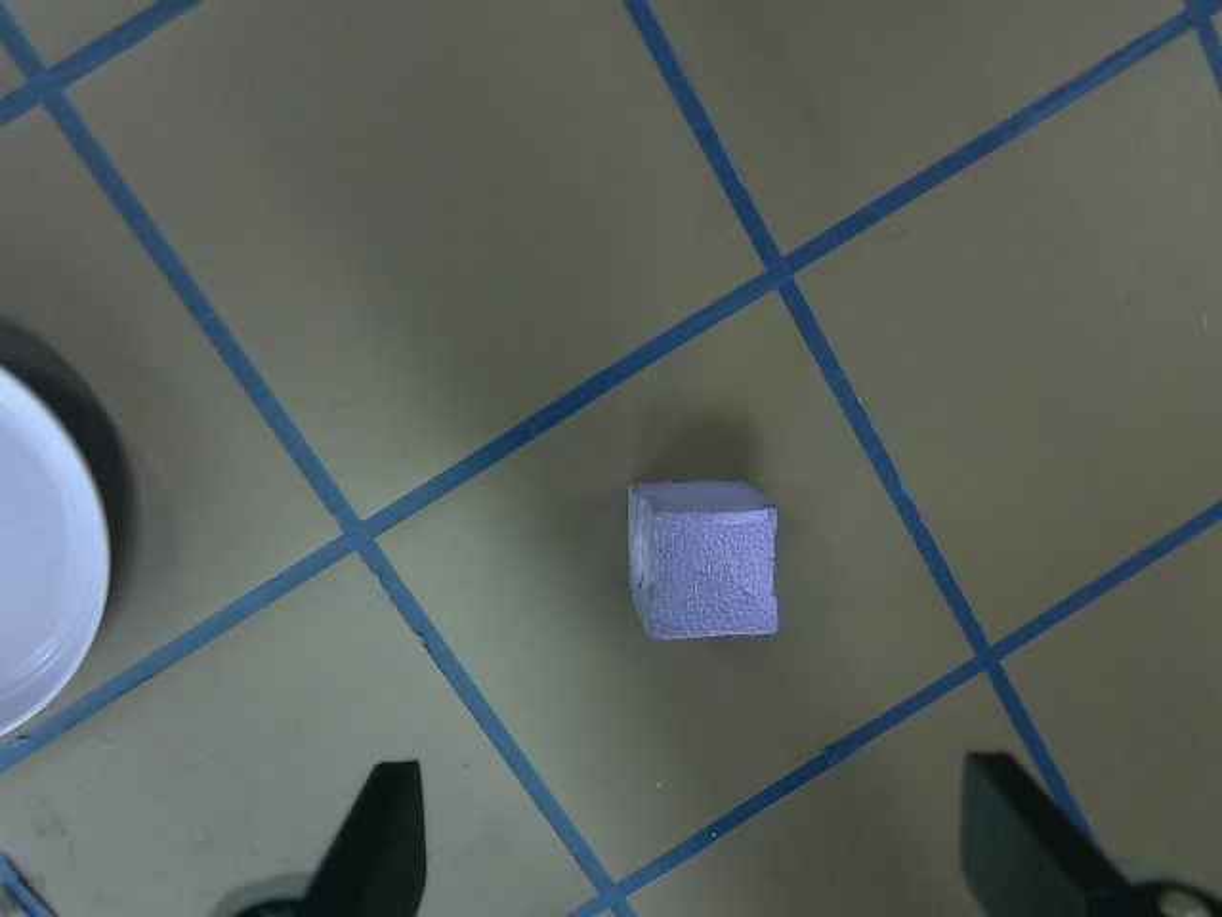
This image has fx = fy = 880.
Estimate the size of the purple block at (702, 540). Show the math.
Actual span ~ 7.4 cm
Edges: (701, 481), (706, 634)
Span in pixels = sqrt((706 - 701)**2 + (634 - 481)**2) = 153 px
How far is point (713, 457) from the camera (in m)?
0.441
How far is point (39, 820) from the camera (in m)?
0.431
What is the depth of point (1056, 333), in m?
0.451
